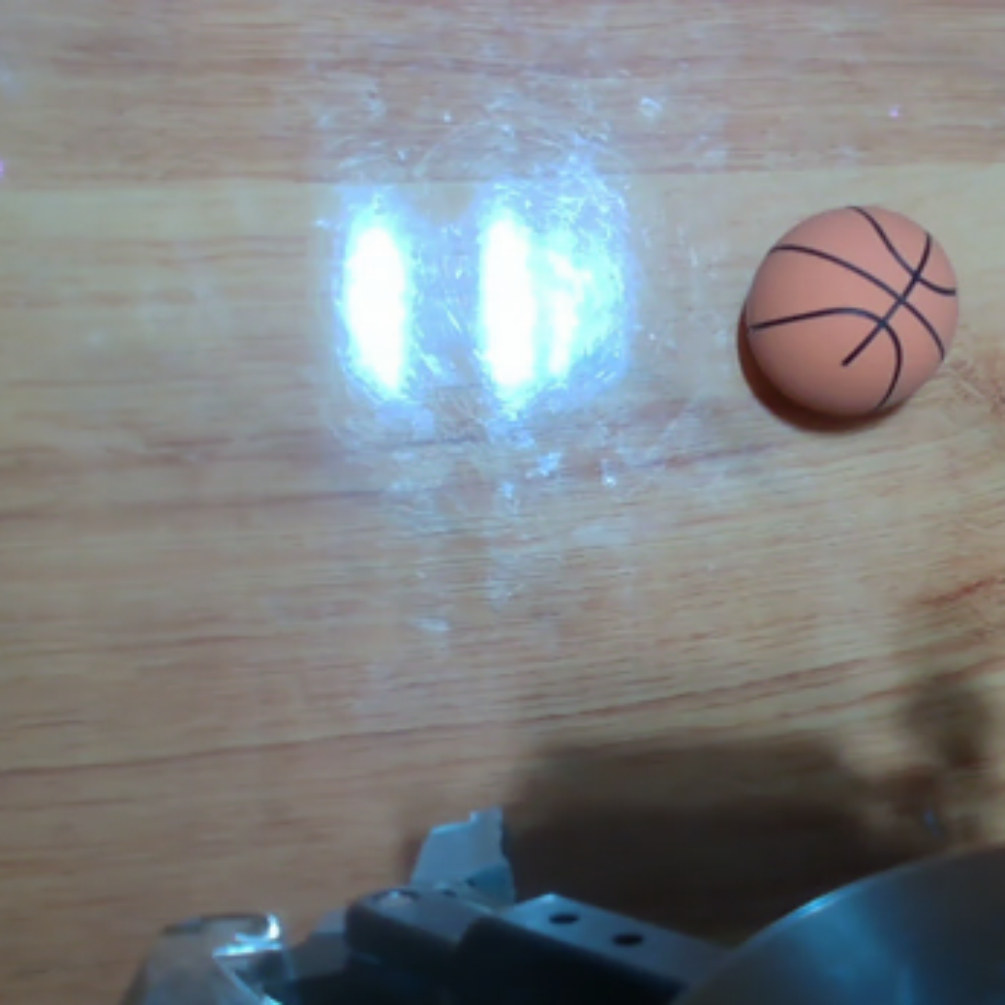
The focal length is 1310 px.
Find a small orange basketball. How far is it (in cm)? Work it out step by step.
Pixel: (855, 309)
Edges: (776, 387), (928, 235)
Size in the image = √((928 - 776)² + (387 - 235)²) = 215 px
Physical size ≈ 5.9 cm
Depth = focal length · physical size / size in the image = 1310 · 5.9 / 215 = 35.9 cm
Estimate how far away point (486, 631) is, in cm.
42.7
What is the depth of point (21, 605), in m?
0.43
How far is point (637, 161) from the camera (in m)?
0.42
